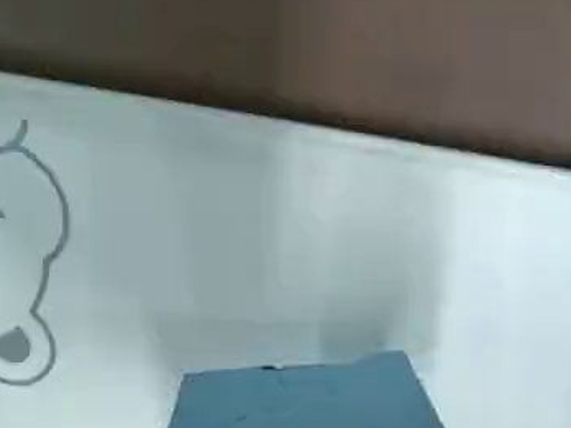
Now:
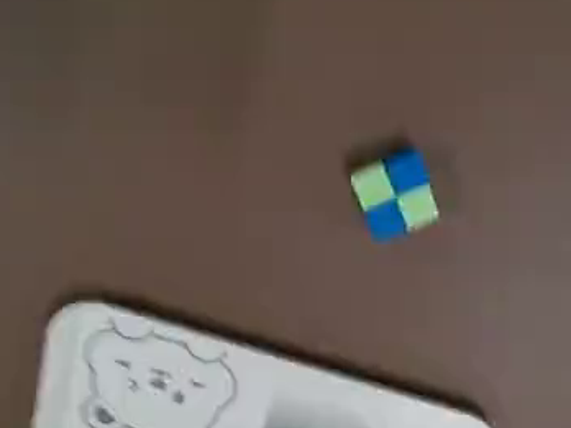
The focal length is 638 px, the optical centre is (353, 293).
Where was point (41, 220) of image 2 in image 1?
out of view
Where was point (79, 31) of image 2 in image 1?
out of view
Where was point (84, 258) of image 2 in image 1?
out of view
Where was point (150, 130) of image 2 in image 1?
out of view
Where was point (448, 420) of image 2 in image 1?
out of view
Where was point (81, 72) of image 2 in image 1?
out of view
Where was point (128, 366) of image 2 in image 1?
out of view
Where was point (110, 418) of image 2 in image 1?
out of view
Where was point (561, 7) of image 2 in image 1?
out of view
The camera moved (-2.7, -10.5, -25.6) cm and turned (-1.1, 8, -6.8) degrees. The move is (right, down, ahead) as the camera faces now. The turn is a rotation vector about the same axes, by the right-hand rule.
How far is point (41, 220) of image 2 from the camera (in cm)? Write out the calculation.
In image 1: out of view, so can't triangulate
Depth by eye ≈ 39.5 cm
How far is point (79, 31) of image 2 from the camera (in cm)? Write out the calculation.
In image 1: out of view, so can't triangulate
Depth by eye ≈ 35.8 cm
